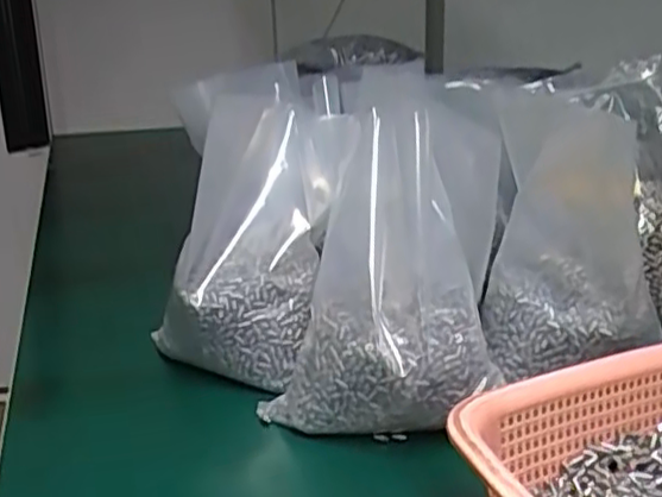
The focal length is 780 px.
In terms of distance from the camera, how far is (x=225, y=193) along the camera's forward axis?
0.542 meters

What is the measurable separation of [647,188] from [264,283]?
32.0 cm

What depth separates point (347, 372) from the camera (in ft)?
1.596

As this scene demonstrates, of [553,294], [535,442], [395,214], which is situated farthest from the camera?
[553,294]

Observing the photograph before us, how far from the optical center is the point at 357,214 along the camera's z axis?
1.717 feet

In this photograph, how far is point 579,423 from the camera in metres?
0.450

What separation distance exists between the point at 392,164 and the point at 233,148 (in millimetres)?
114

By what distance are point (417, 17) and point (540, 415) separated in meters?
1.501

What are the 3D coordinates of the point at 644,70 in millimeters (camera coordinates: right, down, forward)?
(251, -142, 623)

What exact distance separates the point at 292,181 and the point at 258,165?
0.045 meters

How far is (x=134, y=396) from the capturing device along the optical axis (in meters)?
0.607

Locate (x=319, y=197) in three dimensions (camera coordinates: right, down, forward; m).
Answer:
(-0.009, -0.039, 0.604)

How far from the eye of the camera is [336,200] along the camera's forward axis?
0.544 meters

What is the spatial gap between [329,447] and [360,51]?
0.782 metres

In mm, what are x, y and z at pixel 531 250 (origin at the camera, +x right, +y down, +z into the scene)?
(154, 1, 601)

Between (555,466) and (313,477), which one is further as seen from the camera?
(313,477)

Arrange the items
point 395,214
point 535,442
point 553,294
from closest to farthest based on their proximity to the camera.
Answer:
1. point 535,442
2. point 395,214
3. point 553,294

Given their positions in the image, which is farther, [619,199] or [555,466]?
[619,199]

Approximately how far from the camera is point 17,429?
0.562m

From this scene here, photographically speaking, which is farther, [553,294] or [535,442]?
[553,294]

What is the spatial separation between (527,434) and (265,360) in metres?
0.208

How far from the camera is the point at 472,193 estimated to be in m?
0.528

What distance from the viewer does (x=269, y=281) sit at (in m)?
0.559
